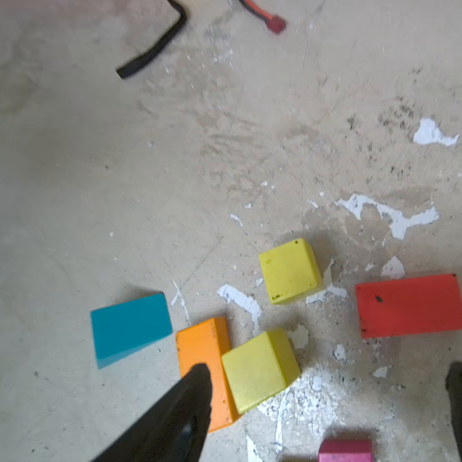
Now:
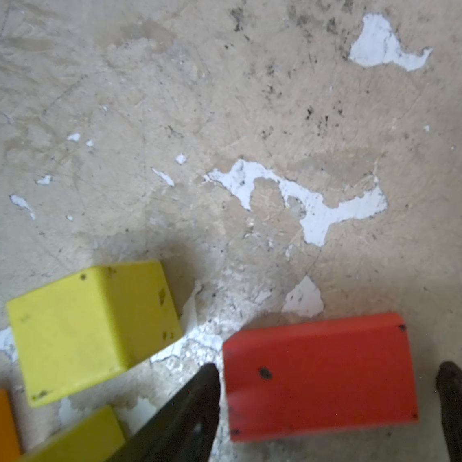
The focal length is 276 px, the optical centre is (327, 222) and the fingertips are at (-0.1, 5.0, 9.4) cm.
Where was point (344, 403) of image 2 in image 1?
[424, 316]
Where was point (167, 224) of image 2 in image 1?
[315, 228]
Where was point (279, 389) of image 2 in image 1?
[387, 308]
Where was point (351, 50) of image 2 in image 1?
[414, 136]
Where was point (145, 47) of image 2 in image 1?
[302, 138]
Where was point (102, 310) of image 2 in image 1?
[305, 257]
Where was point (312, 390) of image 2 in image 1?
[405, 309]
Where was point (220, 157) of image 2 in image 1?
[343, 192]
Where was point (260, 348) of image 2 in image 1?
[376, 286]
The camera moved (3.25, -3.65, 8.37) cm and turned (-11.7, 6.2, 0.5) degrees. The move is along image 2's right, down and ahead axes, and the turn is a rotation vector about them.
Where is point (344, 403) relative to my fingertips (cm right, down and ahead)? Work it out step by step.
In image 1: (424, 316)
Lens distortion: small
Corrected for the turn = (424, 316) rotated by (11.7, -6.2, -0.5) degrees = (388, 254)
Shift in y = 254 - 403 = -149 px
Pixels from centre = 254 - 222 = 32 px
Depth = (focal length × move down - pixels from centre × move ahead) / shift = (276 × (-3.65) - 32 × 8.37) / (-149) = (-1007.4 - 267.84) / (-149) = -1275.24 / (-149) = 8.6 cm
Right of the camera ≈ 0.5 cm
Down from the camera ≈ 5.3 cm
From the fingertips = (right, down, depth) - fingertips = (0.5, 5.3, 8.6) - (-0.1, 5.0, 9.4) = (0.6, 0.3, -0.8) cm
Between the fingers? yes
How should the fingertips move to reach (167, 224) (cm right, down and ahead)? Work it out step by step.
In image 1: (315, 228)
Lens distortion: small
Corrected for the turn = (315, 228) rotated by (11.7, -6.2, -0.5) degrees = (284, 171)
Shift in x = 284 - 167 = 117 px
Pixels from centre = 284 - 327 = -43 px
Depth = (focal length × move right - pixels from centre × move ahead) / shift = (276 × 3.25 - (-43) × 8.37) / 117 = (897 - (-359.91)) / 117 = 1256.91 / 117 = 10.7 cm
Right of the camera = (x - centre x) × depth / focal length = (167 - 327) × 10.7 / 276 = -6.2 cm
Down from the camera = (y - centre y) × depth / focal length = (224 - 222) × 10.7 / 276 = 0.1 cm
From the fingertips = (right, down, depth) - fingertips = (-6.2, 0.1, 10.7) - (-0.1, 5.0, 9.4) = (-6.1, -4.9, 1.3) cm
Between the fingers? no
